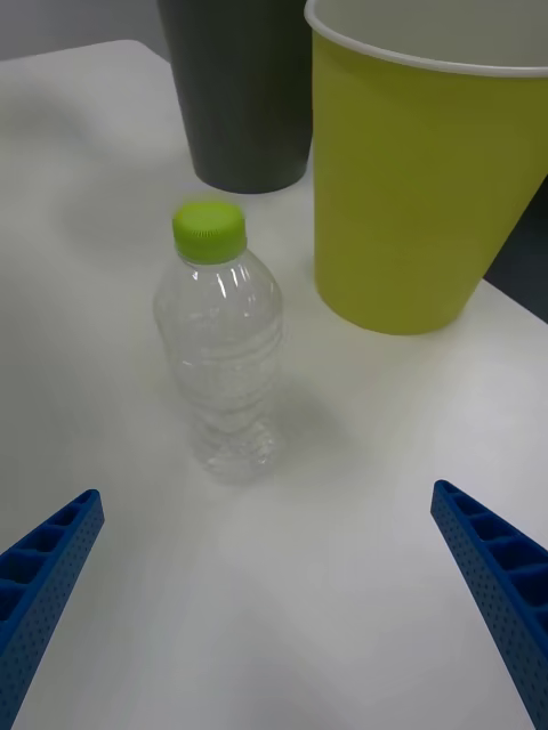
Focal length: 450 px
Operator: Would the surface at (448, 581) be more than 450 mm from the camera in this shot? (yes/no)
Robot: No.
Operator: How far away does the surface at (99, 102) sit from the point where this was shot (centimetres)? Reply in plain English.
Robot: In this image, the depth of the surface at (99, 102) is roughly 75.0 cm.
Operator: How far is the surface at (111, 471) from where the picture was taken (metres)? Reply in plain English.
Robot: From the lens, the surface at (111, 471) is about 0.336 m away.
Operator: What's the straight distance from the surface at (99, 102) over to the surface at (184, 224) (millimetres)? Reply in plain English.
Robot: The distance separating the surface at (99, 102) and the surface at (184, 224) is roughly 729 mm.
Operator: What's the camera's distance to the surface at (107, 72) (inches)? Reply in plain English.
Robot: The distance between the lens and the surface at (107, 72) is 32.7 in.
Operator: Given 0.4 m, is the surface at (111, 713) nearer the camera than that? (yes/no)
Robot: Yes.
